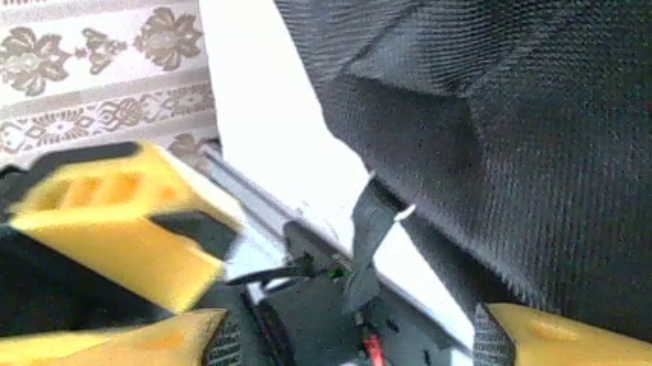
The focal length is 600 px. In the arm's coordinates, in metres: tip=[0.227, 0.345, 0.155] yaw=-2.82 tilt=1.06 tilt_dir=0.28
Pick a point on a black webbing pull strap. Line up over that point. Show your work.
Black webbing pull strap: pixel (363, 289)
Where the gripper would land: (480, 279)
Error right in the picture ≈ -0.208 m
Error up in the picture ≈ -0.195 m
Picture right, in the arm's axes = (cos(yaw), sin(yaw)) = (cos(-2.82), sin(-2.82)) = (-0.949, -0.316)
Picture up, in the arm's axes = (-sin(yaw), cos(yaw)) = (0.316, -0.949)
Move = error right × picture right + error up × picture up = -0.208 × (-0.949, -0.316) + (-0.195) × (0.316, -0.949) = (0.136, 0.251) m
Target = tip + move = (0.227, 0.345) + (0.136, 0.251) = (0.363, 0.596) m
Length of the move = √(0.136² + 0.251²) = 0.285 m
Lined up before the move (within 0.02 m)? 0.285 ≥ 0.02, so no
